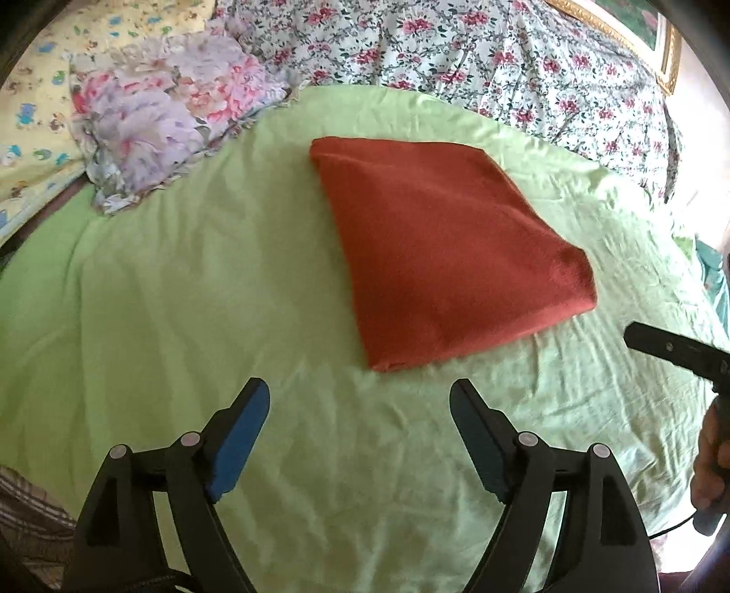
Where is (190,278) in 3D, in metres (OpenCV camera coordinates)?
(-0.161, -0.024, 0.229)

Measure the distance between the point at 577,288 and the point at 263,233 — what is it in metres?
0.320

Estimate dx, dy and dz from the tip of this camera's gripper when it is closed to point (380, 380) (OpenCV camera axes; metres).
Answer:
(0.013, 0.018, 0.060)

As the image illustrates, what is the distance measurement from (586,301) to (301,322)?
0.884 feet

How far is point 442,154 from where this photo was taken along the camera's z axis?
33.2 cm

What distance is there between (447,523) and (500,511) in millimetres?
40

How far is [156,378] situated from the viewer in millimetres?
172

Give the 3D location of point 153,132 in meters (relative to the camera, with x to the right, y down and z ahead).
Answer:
(-0.291, -0.239, 0.255)

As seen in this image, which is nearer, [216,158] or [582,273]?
[582,273]

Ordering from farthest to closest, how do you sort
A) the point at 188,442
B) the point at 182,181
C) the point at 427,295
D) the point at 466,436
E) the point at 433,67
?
1. the point at 433,67
2. the point at 182,181
3. the point at 427,295
4. the point at 466,436
5. the point at 188,442

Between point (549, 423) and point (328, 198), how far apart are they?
29.6cm

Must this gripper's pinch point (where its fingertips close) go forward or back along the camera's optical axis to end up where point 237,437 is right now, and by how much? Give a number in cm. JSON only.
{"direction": "back", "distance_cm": 5.6}

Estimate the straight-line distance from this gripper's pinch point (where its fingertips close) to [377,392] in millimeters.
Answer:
62

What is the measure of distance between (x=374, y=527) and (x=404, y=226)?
0.765ft

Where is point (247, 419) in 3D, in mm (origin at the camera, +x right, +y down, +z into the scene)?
(-39, 39, 84)

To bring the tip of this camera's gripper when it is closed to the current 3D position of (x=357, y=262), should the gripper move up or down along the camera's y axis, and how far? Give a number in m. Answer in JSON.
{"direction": "up", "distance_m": 0.068}

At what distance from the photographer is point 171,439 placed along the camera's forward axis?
0.149 meters

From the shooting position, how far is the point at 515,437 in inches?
2.69

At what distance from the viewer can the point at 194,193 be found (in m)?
0.298

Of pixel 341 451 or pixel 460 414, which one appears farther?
pixel 341 451

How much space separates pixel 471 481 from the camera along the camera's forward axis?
5.94 inches

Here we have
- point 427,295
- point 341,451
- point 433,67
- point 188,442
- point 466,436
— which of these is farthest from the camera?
point 433,67

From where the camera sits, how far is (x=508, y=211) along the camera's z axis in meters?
0.259

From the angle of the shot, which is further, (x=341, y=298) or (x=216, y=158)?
(x=216, y=158)

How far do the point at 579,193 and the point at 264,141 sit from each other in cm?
59.4

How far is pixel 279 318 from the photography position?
8.38 inches

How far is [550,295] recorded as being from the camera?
0.206 metres
